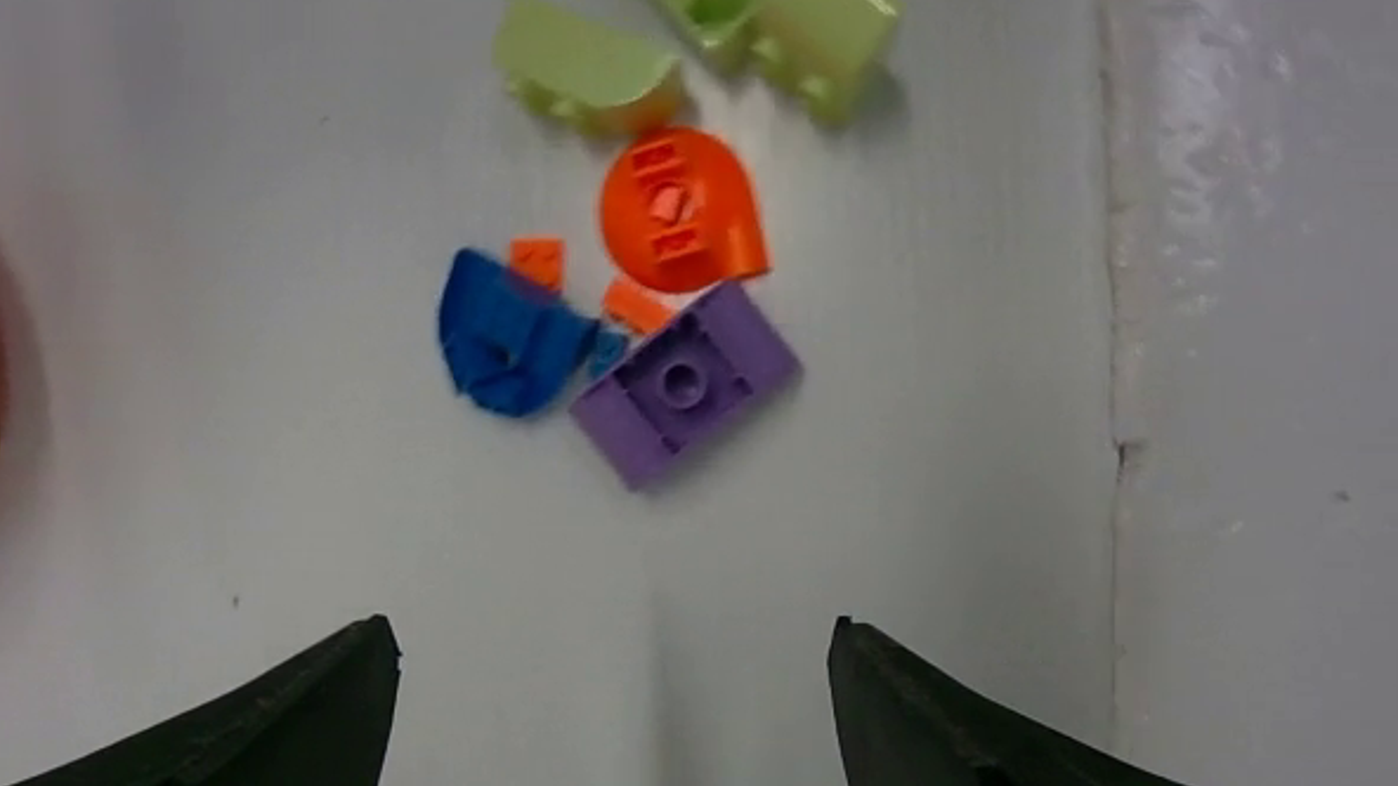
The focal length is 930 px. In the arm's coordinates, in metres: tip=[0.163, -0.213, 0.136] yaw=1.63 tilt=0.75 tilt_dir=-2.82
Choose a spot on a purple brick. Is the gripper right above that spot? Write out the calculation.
Purple brick: pixel (686, 383)
Going straight down, the gripper lands at: (736, 524)
Error right in the picture ≈ -0.010 m
Error up in the picture ≈ 0.043 m
Picture right, in the arm's axes = (cos(yaw), sin(yaw)) = (cos(1.63), sin(1.63)) = (-0.059, 0.998)
Picture up, in the arm's axes = (-sin(yaw), cos(yaw)) = (-0.998, -0.059)
Move = error right * picture right + error up * picture up = -0.010 * (-0.059, 0.998) + 0.043 * (-0.998, -0.059) = (-0.042, -0.013) m
Target = tip + move = (0.163, -0.213) + (-0.042, -0.013) = (0.121, -0.226) m
Length of the move = sqrt((-0.042)^2 + (-0.013)^2) = 0.044 m
Lined up (within 0.02 m)? 0.044 >= 0.02, so no
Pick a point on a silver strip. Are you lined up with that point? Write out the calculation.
Silver strip: pixel (1245, 319)
Going straight down, the gripper lands at: (736, 524)
Error right in the picture ≈ 0.137 m
Error up in the picture ≈ 0.059 m
Picture right, in the arm's axes = (cos(yaw), sin(yaw)) = (cos(1.63), sin(1.63)) = (-0.059, 0.998)
Picture up, in the arm's axes = (-sin(yaw), cos(yaw)) = (-0.998, -0.059)
Move = error right * picture right + error up * picture up = 0.137 * (-0.059, 0.998) + 0.059 * (-0.998, -0.059) = (-0.067, 0.133) m
Target = tip + move = (0.163, -0.213) + (-0.067, 0.133) = (0.096, -0.080) m
Length of the move = sqrt((-0.067)^2 + 0.133^2) = 0.149 m
Lined up (within 0.02 m)? 0.149 >= 0.02, so no
